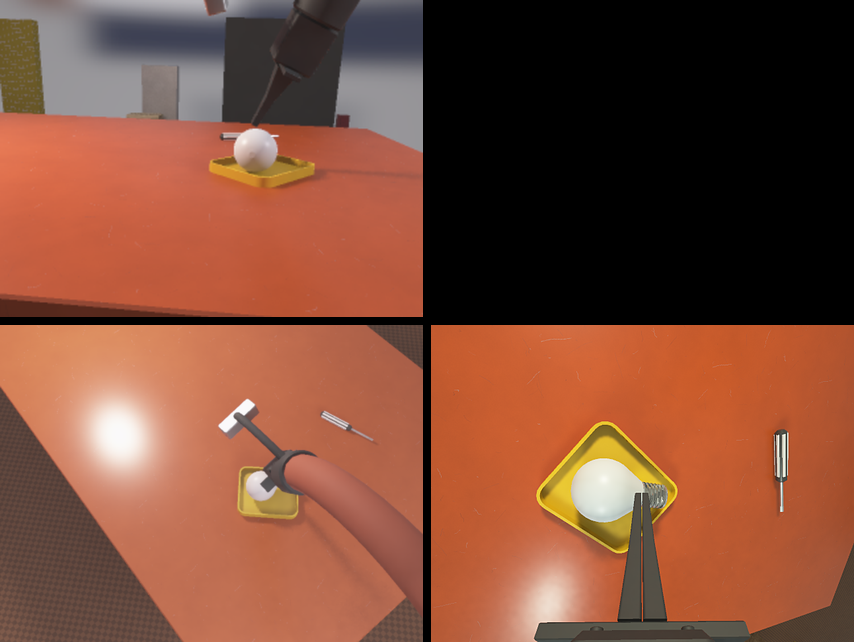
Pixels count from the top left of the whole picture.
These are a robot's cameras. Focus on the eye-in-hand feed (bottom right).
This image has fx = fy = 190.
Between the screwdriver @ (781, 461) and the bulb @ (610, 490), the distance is 24.5 cm.
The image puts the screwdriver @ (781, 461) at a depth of 26.1 cm.
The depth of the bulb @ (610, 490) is 15.0 cm.
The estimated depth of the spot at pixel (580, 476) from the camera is 15.5 cm.
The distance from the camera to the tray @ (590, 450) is 19.2 cm.
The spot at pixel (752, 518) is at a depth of 29.2 cm.
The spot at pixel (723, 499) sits 26.4 cm from the camera.
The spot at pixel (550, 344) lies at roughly 16.3 cm from the camera.
